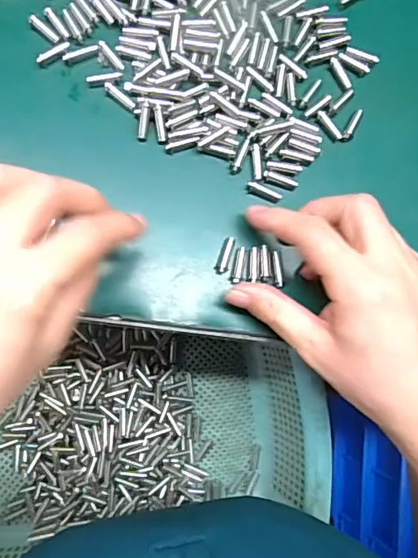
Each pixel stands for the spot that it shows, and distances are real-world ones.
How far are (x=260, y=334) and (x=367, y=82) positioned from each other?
0.172 meters

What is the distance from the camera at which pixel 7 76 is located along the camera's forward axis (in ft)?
0.974

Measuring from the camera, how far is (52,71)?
0.299 metres

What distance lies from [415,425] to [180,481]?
0.219 metres

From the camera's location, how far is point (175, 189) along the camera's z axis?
11.95 inches

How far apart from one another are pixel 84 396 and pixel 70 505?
8.9 centimetres

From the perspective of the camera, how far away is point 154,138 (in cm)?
30.3

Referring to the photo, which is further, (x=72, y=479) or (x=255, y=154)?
(x=72, y=479)

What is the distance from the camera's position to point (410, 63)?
339 millimetres

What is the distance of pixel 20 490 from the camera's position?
1.298ft

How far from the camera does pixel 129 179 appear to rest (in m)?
0.300

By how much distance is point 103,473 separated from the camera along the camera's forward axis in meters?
0.384

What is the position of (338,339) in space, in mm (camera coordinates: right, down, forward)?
(65, 30, 255)

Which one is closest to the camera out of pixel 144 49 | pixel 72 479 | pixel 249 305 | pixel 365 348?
pixel 365 348

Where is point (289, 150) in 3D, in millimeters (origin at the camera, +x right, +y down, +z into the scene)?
(48, -77, 312)

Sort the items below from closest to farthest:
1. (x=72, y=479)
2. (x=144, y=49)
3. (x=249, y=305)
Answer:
(x=249, y=305) → (x=144, y=49) → (x=72, y=479)

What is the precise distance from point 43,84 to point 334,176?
0.182 meters

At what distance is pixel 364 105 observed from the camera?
0.327m

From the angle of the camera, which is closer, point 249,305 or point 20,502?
point 249,305

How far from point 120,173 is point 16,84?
0.260 feet

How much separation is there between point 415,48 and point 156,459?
1.131ft

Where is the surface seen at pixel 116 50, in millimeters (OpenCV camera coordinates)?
(-55, -133, 302)

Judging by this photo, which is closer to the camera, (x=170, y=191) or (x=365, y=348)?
(x=365, y=348)
